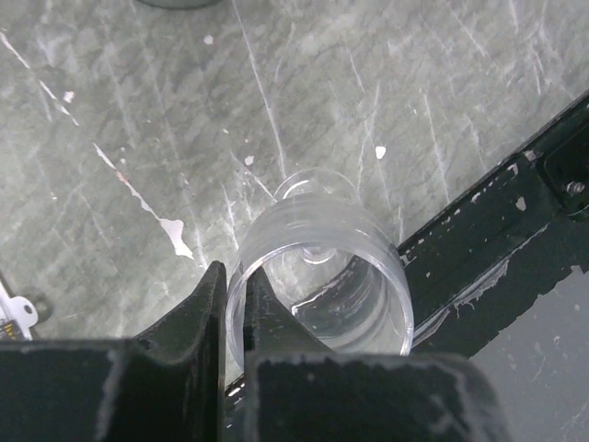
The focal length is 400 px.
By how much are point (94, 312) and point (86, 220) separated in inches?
2.89

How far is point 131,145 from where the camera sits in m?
0.292

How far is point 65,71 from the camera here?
277 mm

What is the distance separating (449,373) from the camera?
33 millimetres

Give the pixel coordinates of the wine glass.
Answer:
(348, 239)

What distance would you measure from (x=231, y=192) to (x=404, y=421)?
11.34 inches

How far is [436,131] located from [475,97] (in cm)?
4.3

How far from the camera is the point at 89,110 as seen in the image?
0.283 metres

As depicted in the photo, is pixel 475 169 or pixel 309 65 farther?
pixel 475 169

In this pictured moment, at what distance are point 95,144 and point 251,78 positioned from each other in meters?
0.129

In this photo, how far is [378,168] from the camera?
33.1 centimetres

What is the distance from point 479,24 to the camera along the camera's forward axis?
1.094 feet

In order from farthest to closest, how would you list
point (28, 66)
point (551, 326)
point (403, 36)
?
point (551, 326) → point (403, 36) → point (28, 66)

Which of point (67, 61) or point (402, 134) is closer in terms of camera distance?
point (67, 61)

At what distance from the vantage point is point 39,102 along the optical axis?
10.85 inches

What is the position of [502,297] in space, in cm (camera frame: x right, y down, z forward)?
(18.0, 6.7, 36.1)

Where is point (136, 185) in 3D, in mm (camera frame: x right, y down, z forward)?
(-122, -27, 296)

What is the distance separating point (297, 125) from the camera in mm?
314
